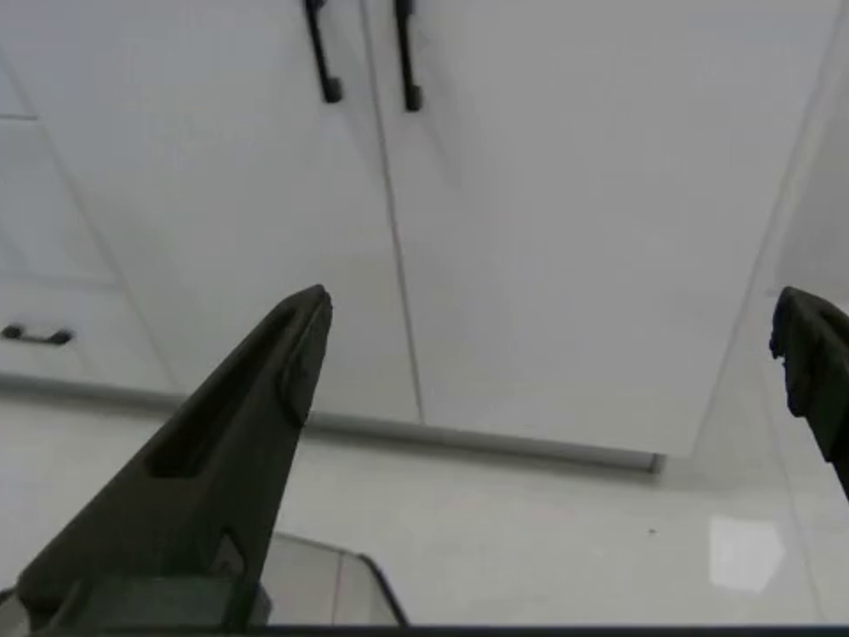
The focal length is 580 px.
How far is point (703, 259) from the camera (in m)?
0.58
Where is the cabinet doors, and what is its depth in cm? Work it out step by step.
Pixel: (538, 195)
Opposite edges: (400, 227), (766, 227)
Size in the image = 766 - 400 = 366 px
Physical size ≈ 37.0 cm
Distance from the camera = focal length · physical size / size in the image = 580 · 37.0 / 366 = 58.6 cm
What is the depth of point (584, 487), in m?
0.86
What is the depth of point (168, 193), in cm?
64.9
